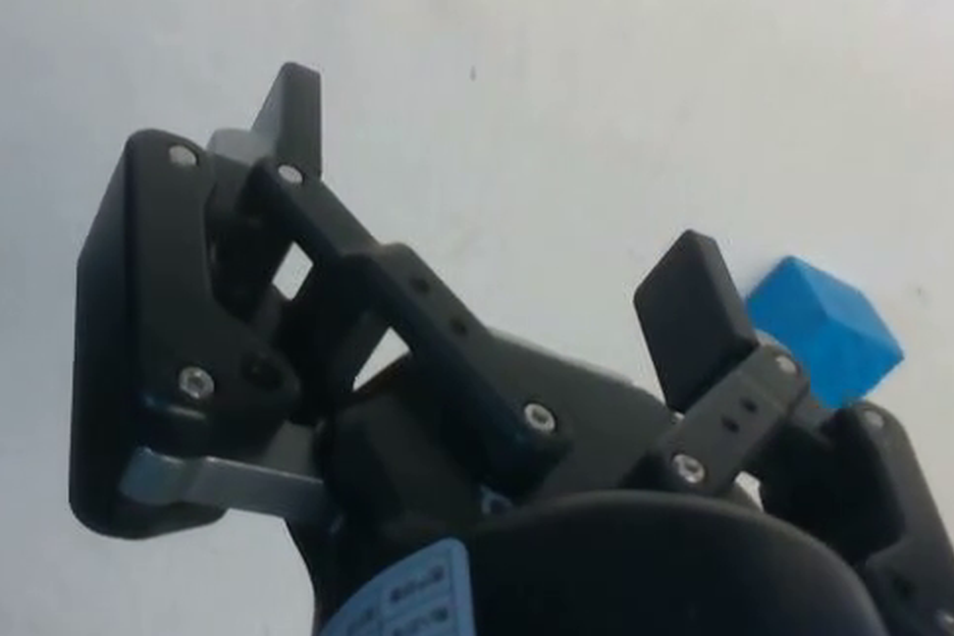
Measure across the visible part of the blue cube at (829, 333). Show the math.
Actual size ≈ 6.9 cm
Edge pixels: (773, 268), (874, 384)
Size in pixels = sqrt((874 - 773)^2 + (384 - 268)^2) = 154 px
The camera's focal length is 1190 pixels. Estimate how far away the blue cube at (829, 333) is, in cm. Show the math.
Distance from the camera = focal length * actual size / size in pixels = 1190 * 6.9 / 154 = 53.3 cm
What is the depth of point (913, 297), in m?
0.589
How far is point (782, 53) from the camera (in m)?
0.505
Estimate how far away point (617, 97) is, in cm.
51.2
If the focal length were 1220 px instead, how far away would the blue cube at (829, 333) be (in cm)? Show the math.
Distance from the camera = focal length * actual size / size in pixels = 1220 * 6.9 / 154 = 54.7 cm
